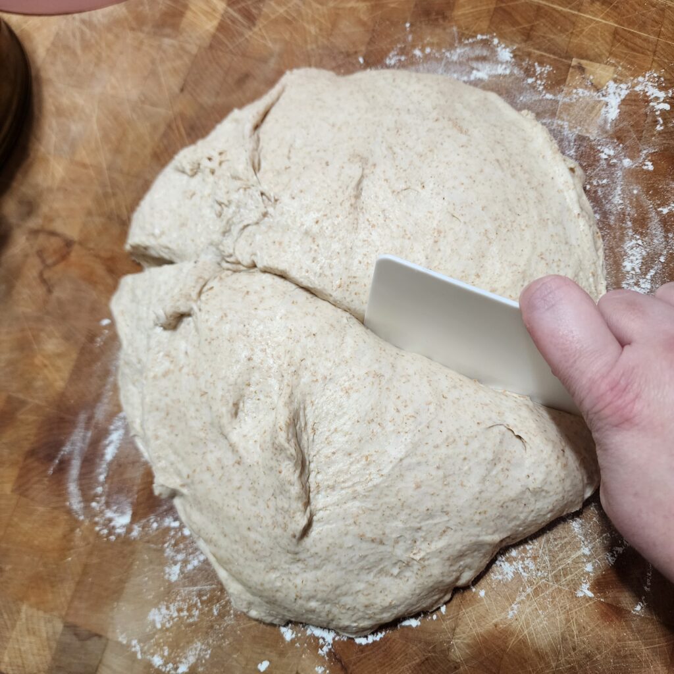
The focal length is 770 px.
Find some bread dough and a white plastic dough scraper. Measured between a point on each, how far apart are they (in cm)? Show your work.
Bread dough: pixel (299, 357), depth ≈ 32.7 cm
White plastic dough scraper: pixel (460, 330), depth ≈ 32.6 cm
Gap across the image ≈ 7.0 cm
Depth gap = 32.7 - 32.6 = 0.1 cm
Total distance = √(gap across the image² + depth gap²) = √(7.0² + 0.1²) = 7.0 cm
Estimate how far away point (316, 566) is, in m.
0.329
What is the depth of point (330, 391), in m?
0.325
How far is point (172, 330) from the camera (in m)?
0.359
